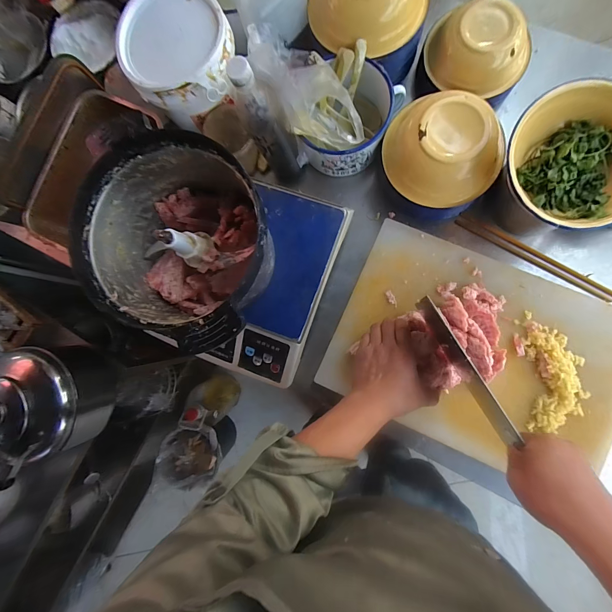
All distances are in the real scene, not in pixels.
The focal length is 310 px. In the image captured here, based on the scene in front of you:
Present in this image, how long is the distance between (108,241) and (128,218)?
4.8cm

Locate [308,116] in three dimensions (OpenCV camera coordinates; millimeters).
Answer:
(4, -259, 422)

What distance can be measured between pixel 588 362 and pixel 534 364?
0.307ft

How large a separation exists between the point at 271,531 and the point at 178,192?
426 millimetres

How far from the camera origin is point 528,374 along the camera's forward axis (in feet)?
1.695

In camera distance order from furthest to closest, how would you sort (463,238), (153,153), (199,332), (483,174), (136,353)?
(136,353) > (463,238) > (483,174) > (153,153) > (199,332)

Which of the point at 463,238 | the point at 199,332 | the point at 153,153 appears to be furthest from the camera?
the point at 463,238

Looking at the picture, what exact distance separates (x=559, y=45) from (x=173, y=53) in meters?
0.697

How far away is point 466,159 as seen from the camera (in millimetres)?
479

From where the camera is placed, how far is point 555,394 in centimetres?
50.0

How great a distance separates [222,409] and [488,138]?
4.135ft

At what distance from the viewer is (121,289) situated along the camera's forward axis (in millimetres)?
387

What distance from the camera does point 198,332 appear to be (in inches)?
12.64

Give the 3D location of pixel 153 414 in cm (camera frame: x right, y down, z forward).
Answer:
(-47.1, 33.7, 95.6)

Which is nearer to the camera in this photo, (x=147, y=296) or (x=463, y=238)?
(x=147, y=296)

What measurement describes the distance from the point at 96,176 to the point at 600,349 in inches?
30.88

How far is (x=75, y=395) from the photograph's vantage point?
1.954 feet

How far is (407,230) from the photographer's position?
558 mm

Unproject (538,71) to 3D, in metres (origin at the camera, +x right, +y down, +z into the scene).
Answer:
(0.458, -0.463, 0.610)

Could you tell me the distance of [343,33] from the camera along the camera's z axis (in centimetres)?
50.8

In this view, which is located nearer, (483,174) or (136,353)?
(483,174)

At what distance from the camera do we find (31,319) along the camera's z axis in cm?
69.6
